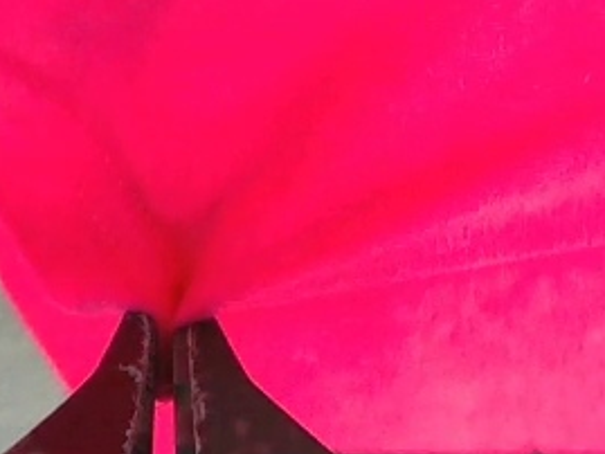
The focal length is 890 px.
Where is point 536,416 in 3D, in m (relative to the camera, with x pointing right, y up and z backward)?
(0.040, -0.033, -0.159)

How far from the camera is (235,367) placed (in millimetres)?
117

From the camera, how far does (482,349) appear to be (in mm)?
154

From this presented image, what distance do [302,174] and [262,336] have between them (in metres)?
0.03

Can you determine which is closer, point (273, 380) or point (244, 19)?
point (244, 19)

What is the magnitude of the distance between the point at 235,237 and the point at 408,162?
30 millimetres

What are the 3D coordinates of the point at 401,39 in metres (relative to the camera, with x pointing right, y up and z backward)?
(0.014, 0.027, -0.131)

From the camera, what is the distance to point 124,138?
14.1 centimetres

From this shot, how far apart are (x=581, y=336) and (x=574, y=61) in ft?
0.15

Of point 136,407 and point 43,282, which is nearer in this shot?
point 136,407

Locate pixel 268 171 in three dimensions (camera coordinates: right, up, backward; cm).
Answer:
(-0.6, 0.9, -14.1)

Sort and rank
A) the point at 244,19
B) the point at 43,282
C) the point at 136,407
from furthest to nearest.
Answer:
1. the point at 43,282
2. the point at 244,19
3. the point at 136,407

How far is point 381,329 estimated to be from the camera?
15.4cm

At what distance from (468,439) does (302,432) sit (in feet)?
0.25

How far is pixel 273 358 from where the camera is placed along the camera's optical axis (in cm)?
15.7

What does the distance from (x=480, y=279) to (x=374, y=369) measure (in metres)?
0.02

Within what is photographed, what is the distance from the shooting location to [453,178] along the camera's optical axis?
0.14 meters

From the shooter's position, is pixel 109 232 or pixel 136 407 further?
pixel 109 232

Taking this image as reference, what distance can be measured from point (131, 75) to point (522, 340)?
7.8 centimetres

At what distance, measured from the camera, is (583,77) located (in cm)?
13.2

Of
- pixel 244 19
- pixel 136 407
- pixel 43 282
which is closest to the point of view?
pixel 136 407

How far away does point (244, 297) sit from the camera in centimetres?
15.0

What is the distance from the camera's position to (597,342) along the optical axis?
0.15m
